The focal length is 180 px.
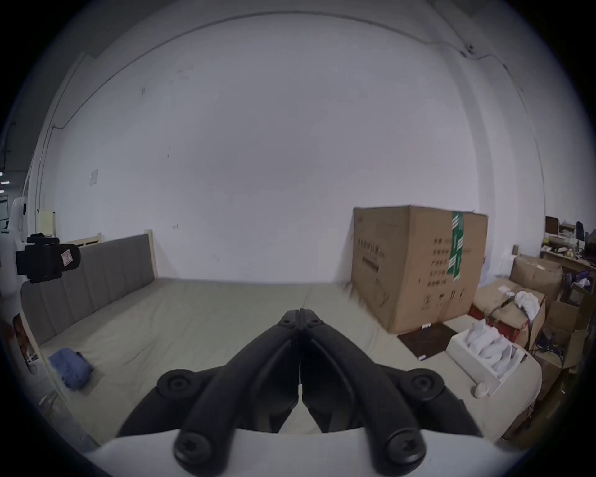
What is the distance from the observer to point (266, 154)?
41.89 inches

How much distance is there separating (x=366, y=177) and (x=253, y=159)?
77.1 cm

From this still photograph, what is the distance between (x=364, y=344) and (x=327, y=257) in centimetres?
68.6

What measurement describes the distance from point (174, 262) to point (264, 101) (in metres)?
1.378

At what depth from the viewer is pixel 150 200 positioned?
106.2cm

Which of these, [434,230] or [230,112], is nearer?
[434,230]

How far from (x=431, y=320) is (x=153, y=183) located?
6.480 feet

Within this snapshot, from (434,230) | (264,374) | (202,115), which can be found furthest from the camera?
(202,115)

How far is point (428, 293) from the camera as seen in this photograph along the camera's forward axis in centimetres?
56.3

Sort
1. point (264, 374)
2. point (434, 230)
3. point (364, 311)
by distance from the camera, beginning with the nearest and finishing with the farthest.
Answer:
1. point (264, 374)
2. point (434, 230)
3. point (364, 311)

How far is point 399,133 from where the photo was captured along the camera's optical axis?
3.447ft

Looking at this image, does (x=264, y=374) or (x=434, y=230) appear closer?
(x=264, y=374)

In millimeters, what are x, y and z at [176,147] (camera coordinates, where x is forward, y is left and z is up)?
(1018, 927, 693)

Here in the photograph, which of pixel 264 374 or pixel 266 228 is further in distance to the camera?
pixel 266 228

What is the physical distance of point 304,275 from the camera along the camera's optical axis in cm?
118.1

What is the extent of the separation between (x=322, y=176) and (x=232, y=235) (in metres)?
0.712

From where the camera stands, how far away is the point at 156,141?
0.995 meters

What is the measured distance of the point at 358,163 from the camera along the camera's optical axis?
3.576 ft

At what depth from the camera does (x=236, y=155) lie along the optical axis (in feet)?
3.464

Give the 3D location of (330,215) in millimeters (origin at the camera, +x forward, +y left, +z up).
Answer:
(1137, -214, 151)

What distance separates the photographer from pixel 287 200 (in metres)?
1.113

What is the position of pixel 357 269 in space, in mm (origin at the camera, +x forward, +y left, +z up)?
(1079, -380, -195)

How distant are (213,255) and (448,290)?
1.377 metres
